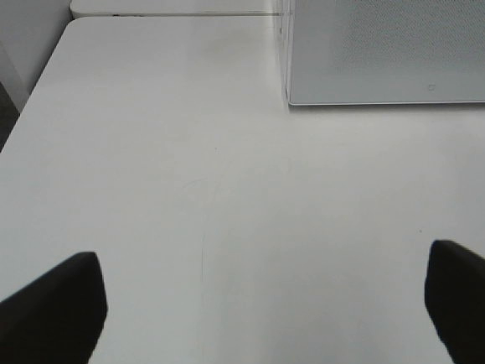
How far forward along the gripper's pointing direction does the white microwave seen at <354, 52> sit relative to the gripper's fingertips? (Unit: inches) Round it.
16
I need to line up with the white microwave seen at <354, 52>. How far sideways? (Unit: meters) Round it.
right: 0.11
